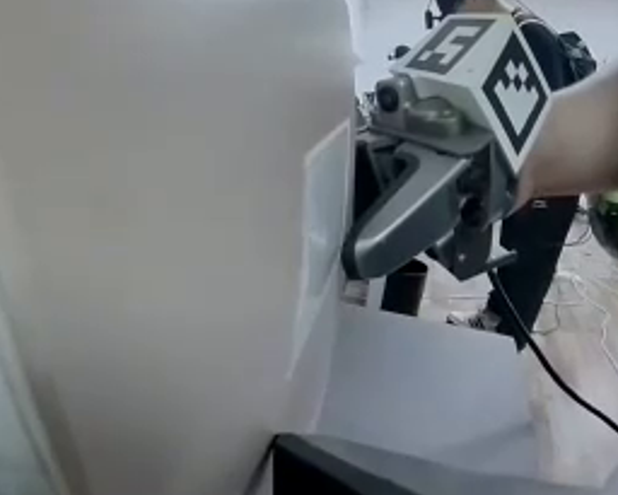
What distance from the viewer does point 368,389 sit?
37.5 centimetres

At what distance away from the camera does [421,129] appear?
0.239 m

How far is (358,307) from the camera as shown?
51.3 cm

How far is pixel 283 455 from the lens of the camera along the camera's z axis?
0.268 feet

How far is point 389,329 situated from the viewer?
18.72 inches

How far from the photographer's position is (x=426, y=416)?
352 mm

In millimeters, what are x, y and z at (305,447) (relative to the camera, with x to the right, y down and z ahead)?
(2, 45, 81)

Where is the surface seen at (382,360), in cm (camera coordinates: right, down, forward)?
(8.4, 12.0, 41.9)

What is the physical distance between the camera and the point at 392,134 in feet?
0.851

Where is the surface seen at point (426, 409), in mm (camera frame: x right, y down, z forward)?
(119, 147, 360)

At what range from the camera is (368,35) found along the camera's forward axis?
14.312ft

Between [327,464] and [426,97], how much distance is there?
23.2cm

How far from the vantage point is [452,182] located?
0.202 meters
